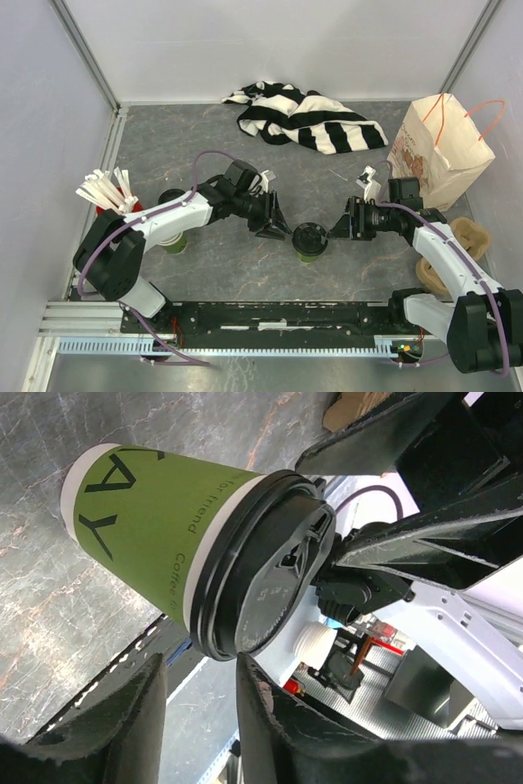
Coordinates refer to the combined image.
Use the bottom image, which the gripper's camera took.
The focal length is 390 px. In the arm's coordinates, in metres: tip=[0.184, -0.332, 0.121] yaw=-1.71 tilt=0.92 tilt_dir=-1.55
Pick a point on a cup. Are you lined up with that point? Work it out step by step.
Cup: at (145, 522)
Going straight down, the gripper lands at: (26, 554)
Error right in the image ≈ 0.019 m
Error up in the image ≈ 0.035 m
Image right, in the arm's axes = (cos(yaw), sin(yaw)) = (cos(-1.71), sin(-1.71)) = (-0.139, -0.990)
Image up, in the arm's axes = (-sin(yaw), cos(yaw)) = (0.990, -0.139)
Move = error right * image right + error up * image up = 0.019 * (-0.139, -0.990) + 0.035 * (0.990, -0.139) = (0.032, -0.024) m
Goal = tip + move = (0.184, -0.332) + (0.032, -0.024) = (0.216, -0.356) m
Length of the move = sqrt(0.032^2 + (-0.024)^2) = 0.040 m
Lined up (within 0.02 m)? 0.040 >= 0.02, so no
